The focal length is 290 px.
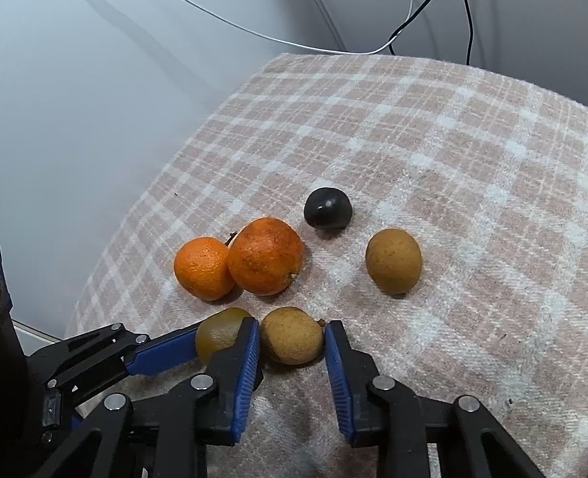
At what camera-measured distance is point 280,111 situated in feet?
0.79

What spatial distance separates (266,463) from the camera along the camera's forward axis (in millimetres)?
102

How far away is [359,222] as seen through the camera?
5.84 inches

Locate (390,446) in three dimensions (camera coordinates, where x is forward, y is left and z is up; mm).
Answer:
(51, -23, -48)

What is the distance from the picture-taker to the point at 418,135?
0.16 meters

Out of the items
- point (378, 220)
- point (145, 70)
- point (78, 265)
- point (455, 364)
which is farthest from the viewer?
point (78, 265)

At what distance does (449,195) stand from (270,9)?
35.7 cm

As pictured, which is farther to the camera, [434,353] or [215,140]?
[215,140]

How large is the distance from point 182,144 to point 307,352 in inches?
11.12

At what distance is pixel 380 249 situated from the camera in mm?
114

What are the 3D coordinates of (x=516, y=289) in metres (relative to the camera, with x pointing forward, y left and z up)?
(0.095, -0.095, -0.020)

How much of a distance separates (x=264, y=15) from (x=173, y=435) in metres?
0.43

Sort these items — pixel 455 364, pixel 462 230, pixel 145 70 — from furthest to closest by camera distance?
pixel 145 70
pixel 462 230
pixel 455 364

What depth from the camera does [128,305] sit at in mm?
203

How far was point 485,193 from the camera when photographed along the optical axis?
0.397 ft

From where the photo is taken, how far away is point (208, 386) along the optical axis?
73 millimetres

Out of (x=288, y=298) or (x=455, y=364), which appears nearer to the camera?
(x=455, y=364)

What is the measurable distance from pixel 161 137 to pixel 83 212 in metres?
0.12

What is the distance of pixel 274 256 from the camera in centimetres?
13.0

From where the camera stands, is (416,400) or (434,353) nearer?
(416,400)

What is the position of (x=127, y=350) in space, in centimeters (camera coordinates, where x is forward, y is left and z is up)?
(12.7, 8.9, -5.9)

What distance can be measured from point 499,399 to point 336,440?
0.07 metres

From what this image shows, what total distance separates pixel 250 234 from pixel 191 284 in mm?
47
